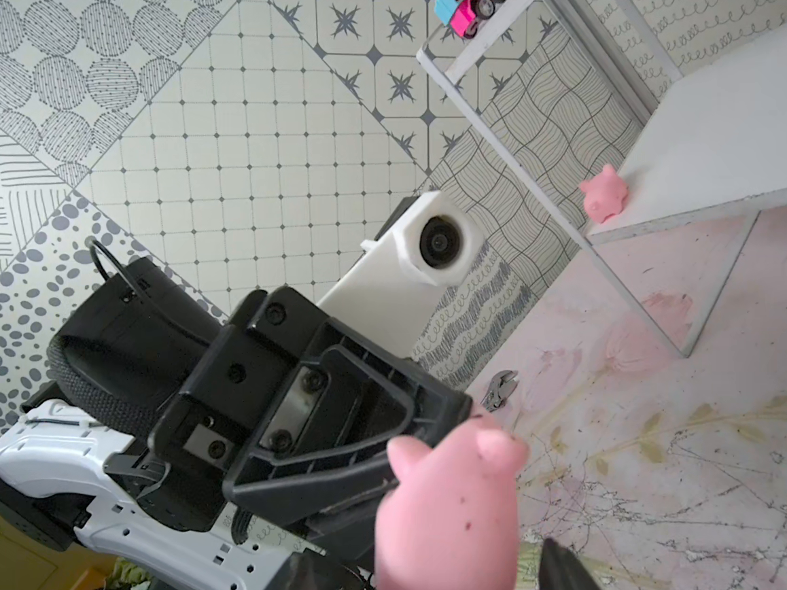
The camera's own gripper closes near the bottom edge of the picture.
* **fingertip offset to the thin leg at [431, 66]:** right by 3 mm, up by 90 mm, forward by 324 mm
* **camera range to the pink pig at [449, 516]:** 89 mm
* **Up/down to aim the jaws at the pink pig at [449, 516] (camera frame):** up
* **left/right shift for the pink pig at [449, 516]:** right by 5 mm
